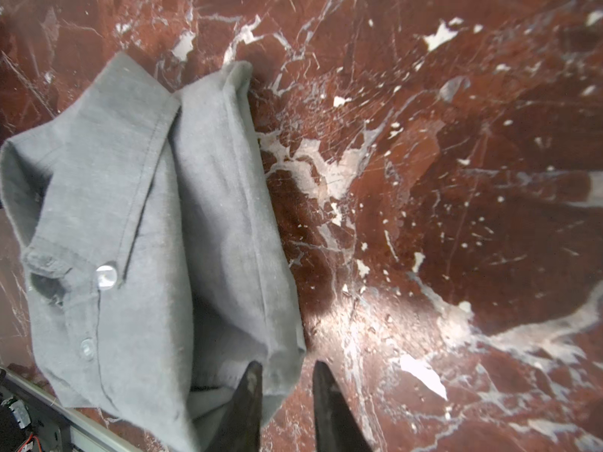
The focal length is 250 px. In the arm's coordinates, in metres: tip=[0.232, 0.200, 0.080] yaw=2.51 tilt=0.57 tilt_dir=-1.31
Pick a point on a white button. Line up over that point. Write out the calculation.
White button: pixel (106, 272)
Going straight down, the gripper lands at: (330, 303)
Error right in the image ≈ -0.102 m
Error up in the image ≈ 0.024 m
Image right, in the arm's axes = (cos(yaw), sin(yaw)) = (cos(2.51), sin(2.51)) = (-0.807, 0.590)
Image up, in the arm's axes = (-sin(yaw), cos(yaw)) = (-0.590, -0.807)
Move = error right × image right + error up × image up = -0.102 × (-0.807, 0.590) + 0.024 × (-0.590, -0.807) = (0.068, -0.080) m
Target = tip + move = (0.232, 0.200) + (0.068, -0.080) = (0.300, 0.120) m
Length of the move = √(0.068² + (-0.080)²) = 0.105 m
Already lined up (within 0.02 m)? 0.105 ≥ 0.02, so no
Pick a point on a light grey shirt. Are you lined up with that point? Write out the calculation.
Light grey shirt: pixel (136, 200)
Going straight down, the gripper lands at: (330, 303)
Error right in the image ≈ -0.088 m
Error up in the image ≈ 0.059 m
Image right, in the arm's axes = (cos(yaw), sin(yaw)) = (cos(2.51), sin(2.51)) = (-0.807, 0.590)
Image up, in the arm's axes = (-sin(yaw), cos(yaw)) = (-0.590, -0.807)
Move = error right × image right + error up × image up = -0.088 × (-0.807, 0.590) + 0.059 × (-0.590, -0.807) = (0.036, -0.100) m
Target = tip + move = (0.232, 0.200) + (0.036, -0.100) = (0.268, 0.100) m
Length of the move = √(0.036² + (-0.100)²) = 0.106 m
Lined up (within 0.02 m)? 0.106 ≥ 0.02, so no
